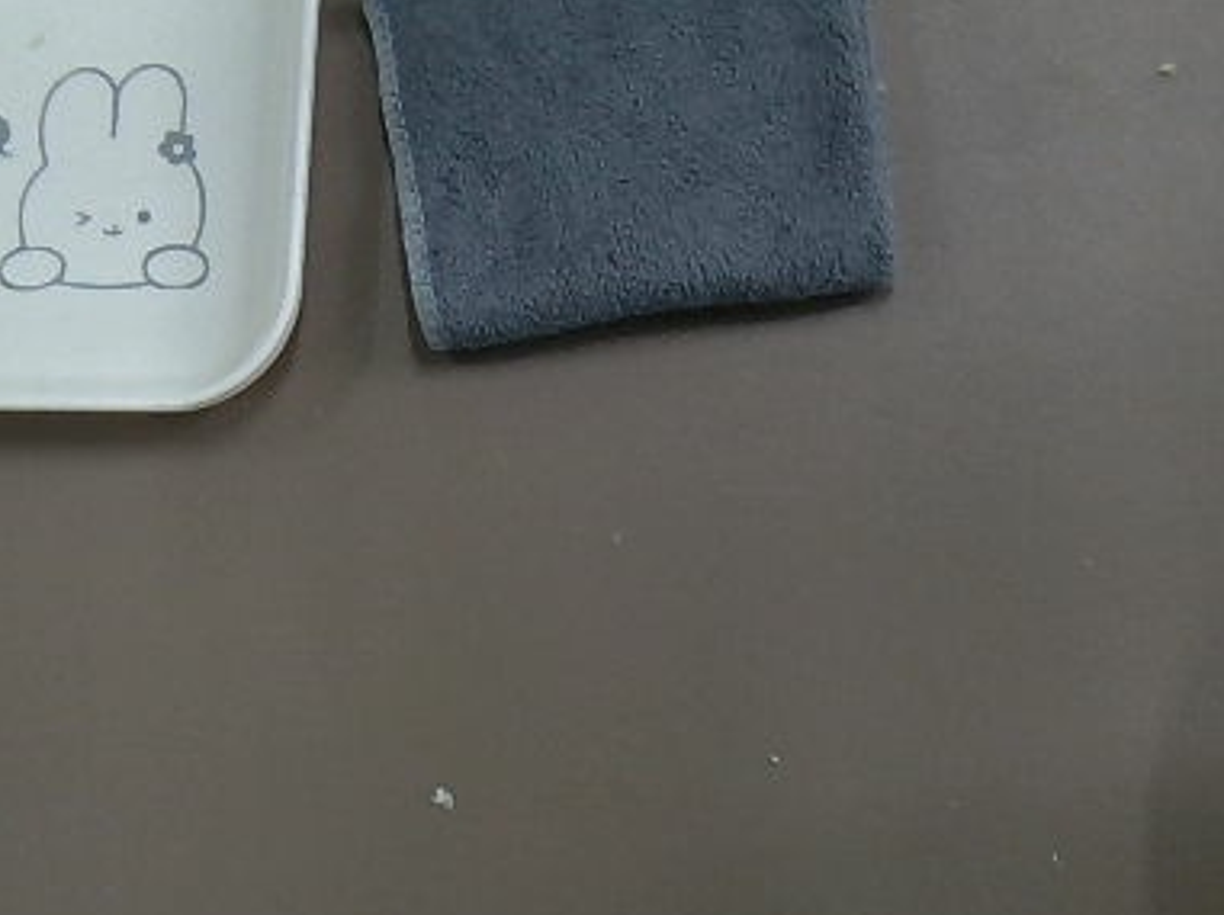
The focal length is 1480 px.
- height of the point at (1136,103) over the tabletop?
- Approx. 0.000 m
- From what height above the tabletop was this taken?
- Approx. 0.367 m
